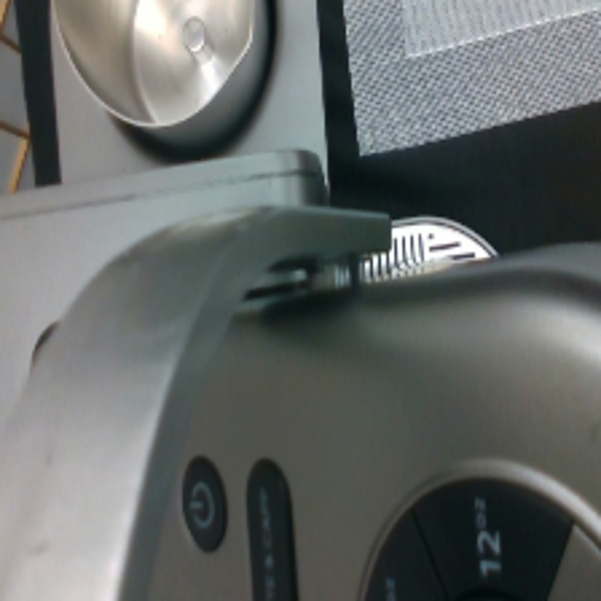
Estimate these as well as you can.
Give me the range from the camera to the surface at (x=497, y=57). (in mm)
About 464 millimeters from the camera.
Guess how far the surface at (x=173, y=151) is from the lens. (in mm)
It's about 339 millimeters away.
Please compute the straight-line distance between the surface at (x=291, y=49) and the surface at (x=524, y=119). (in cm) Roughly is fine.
~20 centimeters
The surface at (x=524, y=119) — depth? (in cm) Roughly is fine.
Close to 46 centimeters.
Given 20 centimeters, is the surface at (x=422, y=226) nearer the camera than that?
no
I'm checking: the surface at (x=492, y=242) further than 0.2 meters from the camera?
yes
